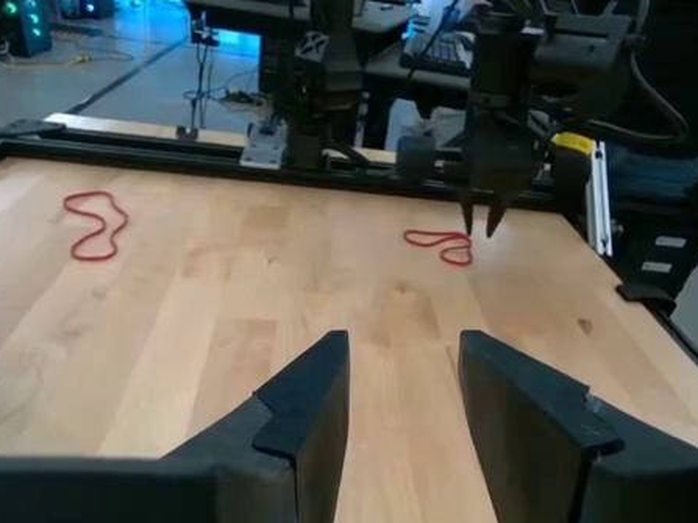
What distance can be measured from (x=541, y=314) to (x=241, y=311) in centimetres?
27.8

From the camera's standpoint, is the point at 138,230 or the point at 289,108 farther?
the point at 289,108

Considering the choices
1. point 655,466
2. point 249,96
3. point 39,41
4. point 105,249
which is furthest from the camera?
point 39,41

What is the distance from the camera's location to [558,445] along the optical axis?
0.211 ft

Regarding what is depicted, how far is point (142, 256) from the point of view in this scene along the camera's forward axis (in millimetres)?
476

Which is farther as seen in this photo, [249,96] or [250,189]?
[249,96]

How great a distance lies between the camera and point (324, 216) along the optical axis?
59.7cm

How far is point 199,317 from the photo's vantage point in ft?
1.344

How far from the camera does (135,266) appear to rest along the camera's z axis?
0.461m

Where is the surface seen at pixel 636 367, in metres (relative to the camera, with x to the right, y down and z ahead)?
(0.246, 0.091, 0.423)

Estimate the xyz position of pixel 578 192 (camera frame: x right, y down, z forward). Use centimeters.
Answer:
(30.8, -9.2, 67.1)

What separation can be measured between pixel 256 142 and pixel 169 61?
178.28 inches

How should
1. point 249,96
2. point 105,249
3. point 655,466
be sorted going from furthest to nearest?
point 249,96 > point 105,249 > point 655,466

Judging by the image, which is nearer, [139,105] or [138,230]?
[138,230]

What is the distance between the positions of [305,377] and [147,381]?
0.301 meters

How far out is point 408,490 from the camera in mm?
295

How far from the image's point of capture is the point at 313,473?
6.7 centimetres

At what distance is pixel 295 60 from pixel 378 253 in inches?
9.72

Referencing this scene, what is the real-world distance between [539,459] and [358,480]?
0.827ft

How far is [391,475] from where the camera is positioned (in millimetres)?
304

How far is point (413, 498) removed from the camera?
292 mm

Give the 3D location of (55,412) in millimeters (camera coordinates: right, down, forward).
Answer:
(-182, 94, 313)

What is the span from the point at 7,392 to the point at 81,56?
488.6 cm
